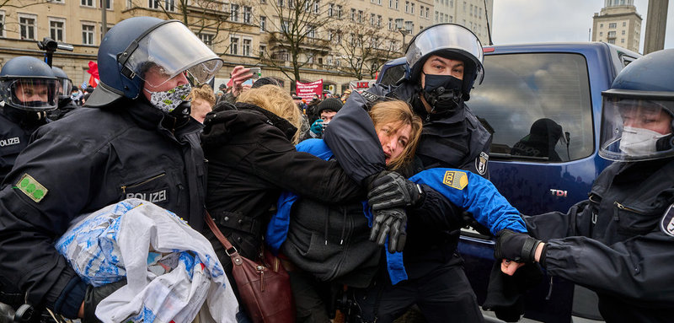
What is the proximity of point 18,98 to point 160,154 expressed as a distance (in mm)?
3202

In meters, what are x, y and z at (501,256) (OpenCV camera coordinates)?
(0.70, 0.41, 2.00)

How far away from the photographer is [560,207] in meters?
2.98

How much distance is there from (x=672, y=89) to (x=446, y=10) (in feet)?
266

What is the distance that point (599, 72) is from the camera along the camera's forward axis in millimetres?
3045

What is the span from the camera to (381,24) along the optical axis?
60250mm

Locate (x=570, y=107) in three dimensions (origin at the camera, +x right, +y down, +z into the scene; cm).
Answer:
(155, -36, 312)

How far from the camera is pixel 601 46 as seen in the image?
10.3 ft

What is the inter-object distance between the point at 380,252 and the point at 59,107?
16.6ft

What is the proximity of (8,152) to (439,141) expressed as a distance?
3653 millimetres

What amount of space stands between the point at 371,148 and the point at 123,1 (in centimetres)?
4061

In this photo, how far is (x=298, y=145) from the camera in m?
2.26

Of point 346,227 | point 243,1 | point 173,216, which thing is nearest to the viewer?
point 173,216

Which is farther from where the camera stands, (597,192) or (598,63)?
(598,63)

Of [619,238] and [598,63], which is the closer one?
[619,238]

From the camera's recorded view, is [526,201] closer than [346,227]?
No

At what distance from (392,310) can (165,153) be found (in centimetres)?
126

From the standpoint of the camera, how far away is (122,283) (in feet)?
5.18

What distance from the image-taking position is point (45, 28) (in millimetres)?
34406

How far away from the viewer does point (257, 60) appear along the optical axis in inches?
1700

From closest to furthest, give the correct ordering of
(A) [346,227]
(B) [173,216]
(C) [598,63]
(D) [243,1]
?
(B) [173,216]
(A) [346,227]
(C) [598,63]
(D) [243,1]

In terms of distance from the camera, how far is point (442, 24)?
257cm

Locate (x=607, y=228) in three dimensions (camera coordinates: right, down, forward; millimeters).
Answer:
(1109, 272, 1928)
